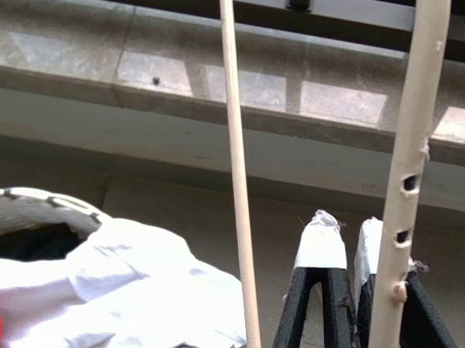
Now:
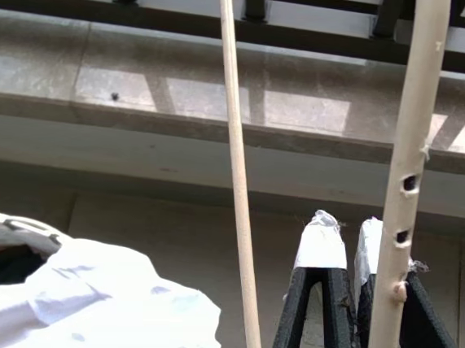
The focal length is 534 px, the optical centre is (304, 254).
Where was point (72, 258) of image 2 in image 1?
[111, 237]
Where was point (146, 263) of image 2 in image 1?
[183, 245]
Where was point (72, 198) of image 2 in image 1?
[106, 182]
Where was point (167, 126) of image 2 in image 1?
[205, 112]
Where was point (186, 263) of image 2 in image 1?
[220, 247]
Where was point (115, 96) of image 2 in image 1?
[156, 80]
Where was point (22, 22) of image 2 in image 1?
[68, 4]
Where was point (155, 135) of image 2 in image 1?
[192, 121]
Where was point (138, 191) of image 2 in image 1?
[170, 177]
